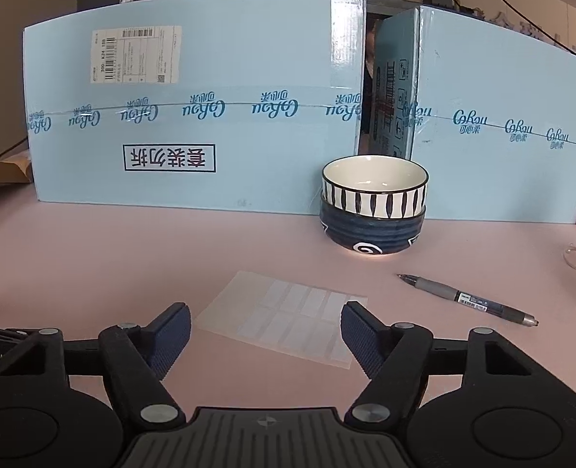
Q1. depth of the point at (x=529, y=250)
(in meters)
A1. 0.386 meters.

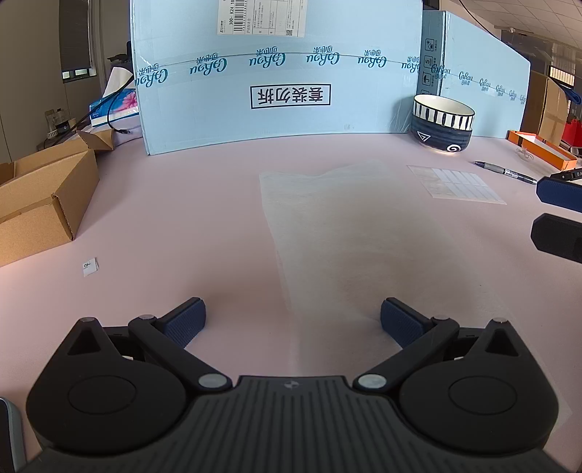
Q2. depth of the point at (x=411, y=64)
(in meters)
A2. 0.378 meters.

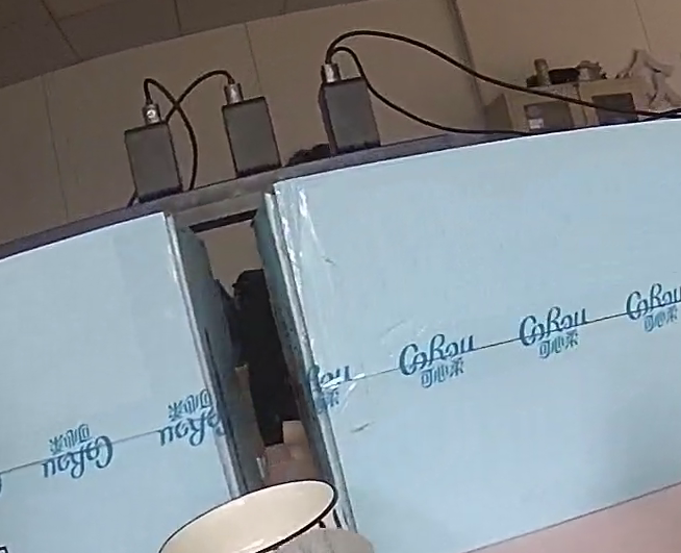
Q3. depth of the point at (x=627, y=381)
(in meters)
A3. 0.541 meters.

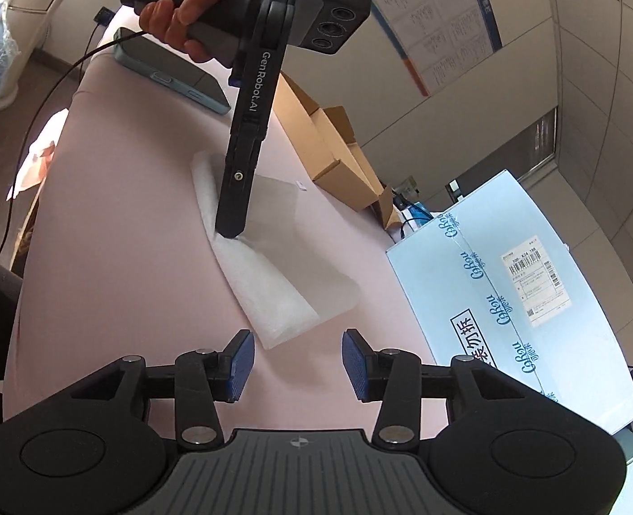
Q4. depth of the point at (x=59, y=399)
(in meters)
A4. 0.053 meters.

